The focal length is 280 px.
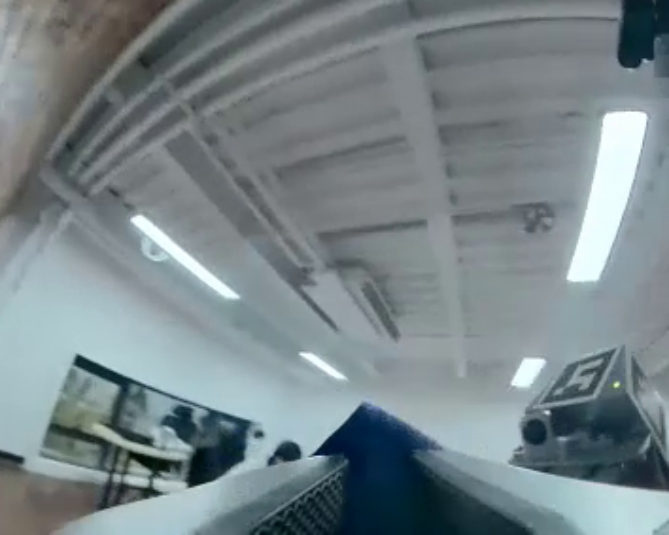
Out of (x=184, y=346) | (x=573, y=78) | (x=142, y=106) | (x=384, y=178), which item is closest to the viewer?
(x=573, y=78)

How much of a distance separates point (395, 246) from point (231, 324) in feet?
8.52

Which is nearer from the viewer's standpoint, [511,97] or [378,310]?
[511,97]

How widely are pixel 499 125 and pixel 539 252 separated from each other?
4.291 ft

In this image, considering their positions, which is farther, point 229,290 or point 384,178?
point 229,290

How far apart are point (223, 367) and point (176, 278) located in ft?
6.31

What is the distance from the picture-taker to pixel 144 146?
5.787ft

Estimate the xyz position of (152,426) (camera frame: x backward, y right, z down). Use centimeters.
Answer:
(-329.7, -258.3, 208.0)

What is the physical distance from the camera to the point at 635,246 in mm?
1749

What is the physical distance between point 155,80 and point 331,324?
3.18m

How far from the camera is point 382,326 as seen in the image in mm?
3353

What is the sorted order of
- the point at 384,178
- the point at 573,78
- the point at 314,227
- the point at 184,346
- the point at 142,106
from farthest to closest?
the point at 184,346, the point at 314,227, the point at 384,178, the point at 142,106, the point at 573,78

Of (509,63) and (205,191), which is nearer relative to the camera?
(509,63)

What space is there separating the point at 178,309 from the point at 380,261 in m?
2.96

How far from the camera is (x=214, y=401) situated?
417.1 centimetres

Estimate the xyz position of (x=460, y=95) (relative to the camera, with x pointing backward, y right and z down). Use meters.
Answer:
(-1.479, 0.702, -1.038)

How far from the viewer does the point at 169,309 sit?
3.77 meters

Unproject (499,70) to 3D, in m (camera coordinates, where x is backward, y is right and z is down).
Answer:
(-1.289, 0.867, -1.128)

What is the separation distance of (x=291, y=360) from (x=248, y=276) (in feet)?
6.39

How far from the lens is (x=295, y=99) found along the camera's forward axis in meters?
1.77

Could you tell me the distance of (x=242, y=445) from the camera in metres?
2.10

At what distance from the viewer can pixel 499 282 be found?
105.17 inches

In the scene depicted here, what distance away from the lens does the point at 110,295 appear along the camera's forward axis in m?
3.09
